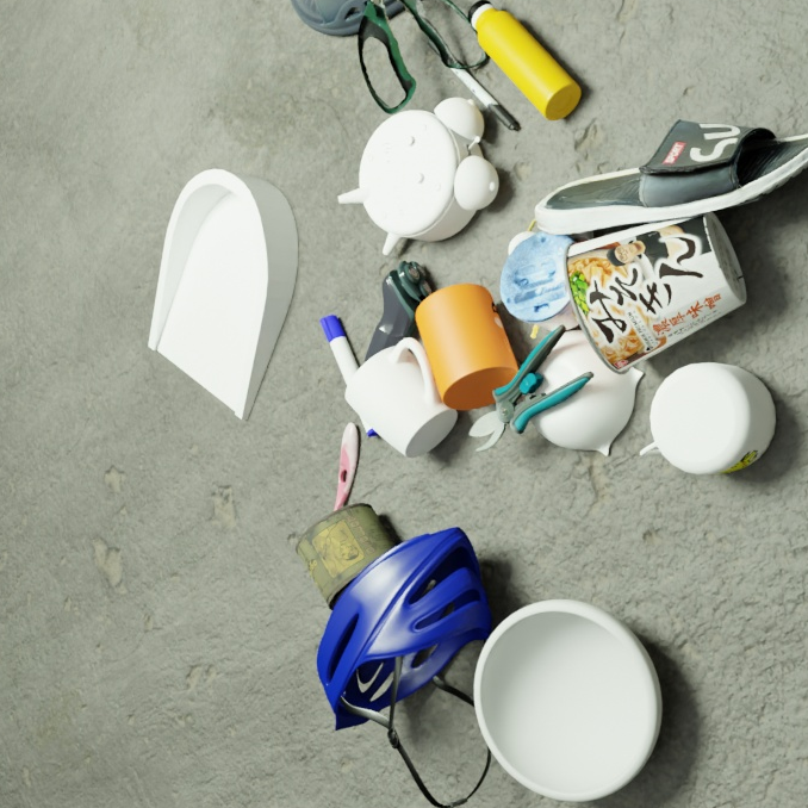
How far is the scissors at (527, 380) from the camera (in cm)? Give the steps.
Opposite edges: (564, 326), (479, 451)
Real span across the line of sight ~ 13.6 cm
Apparent span = sqrt((564 - 479)**2 + (451 - 326)**2) = 151 px
Focal length ~ 1090 px
Depth = focal length * real span / apparent span = 1090 * 13.6 / 151 = 98.2 cm
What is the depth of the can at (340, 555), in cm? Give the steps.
Opposite edges: (311, 578), (378, 514)
Real span across the line of sight ~ 9.5 cm
Apparent span = sqrt((378 - 311)**2 + (578 - 514)**2) = 93 px
Depth = focal length * real span / apparent span = 1090 * 9.5 / 93 = 111.3 cm
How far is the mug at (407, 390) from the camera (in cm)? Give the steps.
Opposite edges: (374, 354), (426, 453)
Real span across the line of sight ~ 11.1 cm
Apparent span = sqrt((426 - 374)**2 + (453 - 354)**2) = 112 px
Depth = focal length * real span / apparent span = 1090 * 11.1 / 112 = 108.0 cm
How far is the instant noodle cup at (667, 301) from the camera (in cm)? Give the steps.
Opposite edges: (576, 314), (735, 253)
Real span across the line of sight ~ 14.5 cm
Apparent span = sqrt((735 - 576)**2 + (314 - 253)**2) = 170 px
Depth = focal length * real span / apparent span = 1090 * 14.5 / 170 = 93.0 cm
